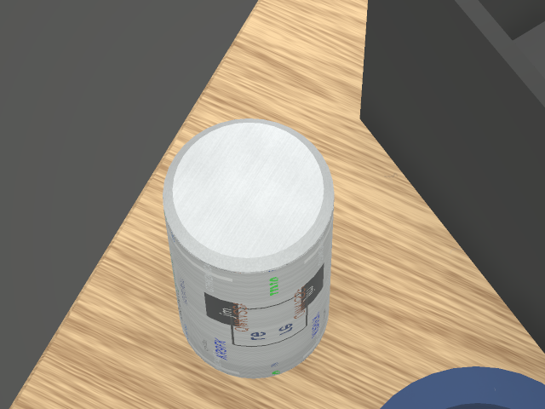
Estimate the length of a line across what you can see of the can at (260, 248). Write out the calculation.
Physical size ~ 6.4 cm
Edges: (169, 248), (331, 248)
Apparent size = 331 - 169 = 162 px
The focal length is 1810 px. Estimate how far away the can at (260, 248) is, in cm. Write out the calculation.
Distance from the camera = focal length * physical size / apparent size = 1810 * 6.4 / 162 = 71.5 cm
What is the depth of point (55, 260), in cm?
165.3
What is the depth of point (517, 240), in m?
0.749
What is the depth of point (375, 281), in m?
0.809
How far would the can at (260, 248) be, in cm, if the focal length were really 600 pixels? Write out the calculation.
Distance from the camera = focal length * physical size / apparent size = 600 * 6.4 / 162 = 23.7 cm
